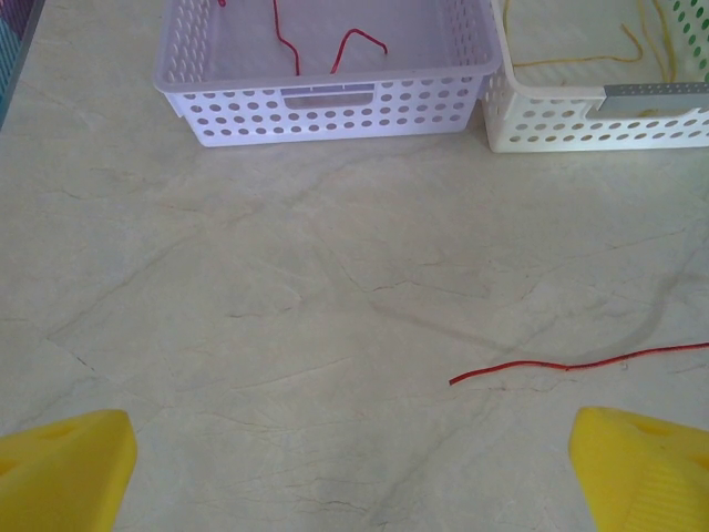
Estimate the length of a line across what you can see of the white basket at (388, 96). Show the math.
Actual size ~ 24.1 cm
Edge pixels: (155, 73), (490, 73)
Apparent size = 490 - 155 = 335 px
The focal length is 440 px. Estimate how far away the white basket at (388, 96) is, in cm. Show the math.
Distance = focal length * actual size / apparent size = 440 * 24.1 / 335 = 31.7 cm
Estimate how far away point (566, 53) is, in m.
0.416
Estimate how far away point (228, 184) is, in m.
0.373
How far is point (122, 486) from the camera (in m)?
0.090
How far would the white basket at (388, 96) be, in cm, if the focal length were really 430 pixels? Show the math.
Distance = focal length * actual size / apparent size = 430 * 24.1 / 335 = 30.9 cm
